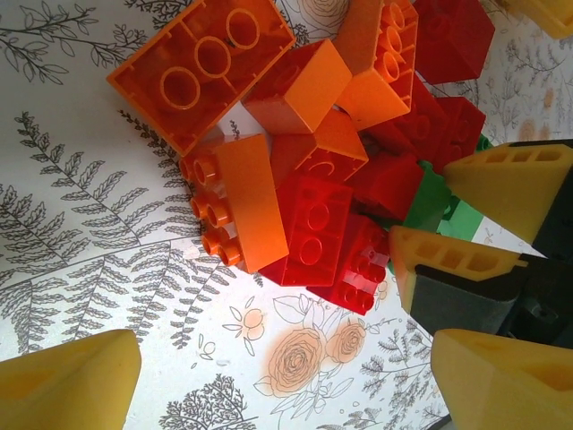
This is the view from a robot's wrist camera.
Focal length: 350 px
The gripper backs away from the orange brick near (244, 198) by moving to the right.
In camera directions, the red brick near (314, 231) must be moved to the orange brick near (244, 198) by 2.7 cm left, 1.3 cm up and 3.6 cm back.
